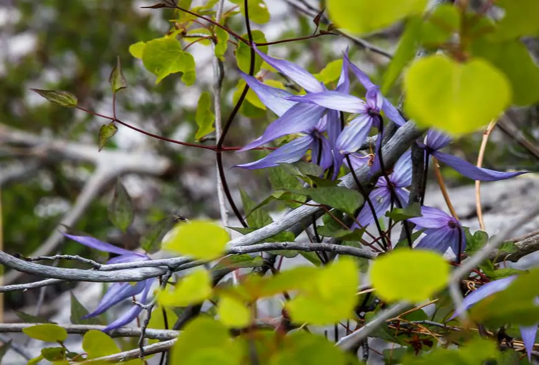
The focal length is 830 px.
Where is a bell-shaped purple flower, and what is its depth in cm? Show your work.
Pixel: (458, 163)
Edge pixels: (418, 143), (526, 173)
Apparent span = sqrt((526 - 418)^2 + (173 - 143)^2) = 112 px
Real span: about 5.5 cm
Distance from the camera = focal length * real span / apparent span = 830 * 5.5 / 112 = 40.8 cm
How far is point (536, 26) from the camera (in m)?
0.287
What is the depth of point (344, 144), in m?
0.405
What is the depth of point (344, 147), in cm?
40.6
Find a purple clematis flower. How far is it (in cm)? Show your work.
Pixel: (296, 117)
Edge pixels: (289, 61), (300, 158)
Apparent span = sqrt((300 - 289)^2 + (158 - 61)^2) = 98 px
Real span: about 4.9 cm
Distance from the camera = focal length * real span / apparent span = 830 * 4.9 / 98 = 41.5 cm
